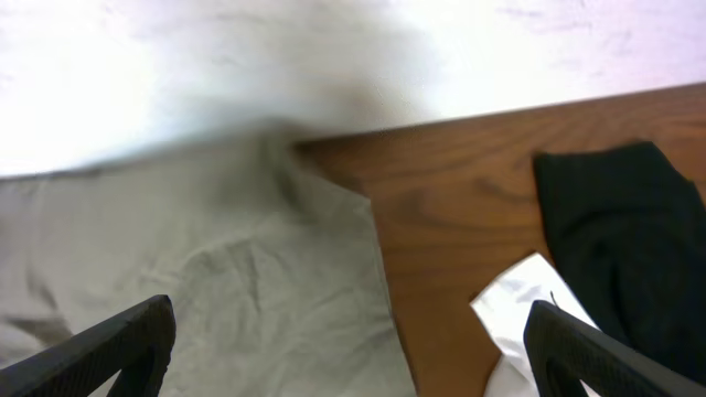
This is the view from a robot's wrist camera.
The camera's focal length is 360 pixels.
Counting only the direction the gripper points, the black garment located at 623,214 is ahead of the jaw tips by 212 mm.
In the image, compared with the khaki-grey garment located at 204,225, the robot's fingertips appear lower.
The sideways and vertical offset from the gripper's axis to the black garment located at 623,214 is 244 mm to the right and 75 mm down.
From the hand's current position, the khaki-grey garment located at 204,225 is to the left.
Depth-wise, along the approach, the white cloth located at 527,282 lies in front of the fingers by 166 mm.
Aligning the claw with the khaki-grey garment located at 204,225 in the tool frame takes 120 mm to the left and 73 mm down.
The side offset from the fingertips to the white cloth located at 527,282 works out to 145 mm to the right.
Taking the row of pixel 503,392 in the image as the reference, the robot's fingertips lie above it.
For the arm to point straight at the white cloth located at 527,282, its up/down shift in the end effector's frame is 115 mm down.
